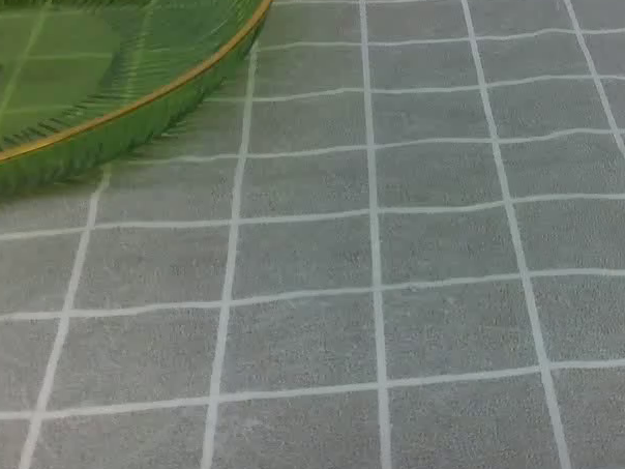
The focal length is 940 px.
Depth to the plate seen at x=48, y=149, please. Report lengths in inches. 12.5 inches
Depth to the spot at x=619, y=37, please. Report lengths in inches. 16.0 inches
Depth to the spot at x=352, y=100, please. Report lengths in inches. 15.2 inches
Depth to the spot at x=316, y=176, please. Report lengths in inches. 13.8 inches
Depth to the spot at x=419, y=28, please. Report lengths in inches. 16.8 inches
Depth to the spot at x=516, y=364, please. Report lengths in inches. 10.7 inches
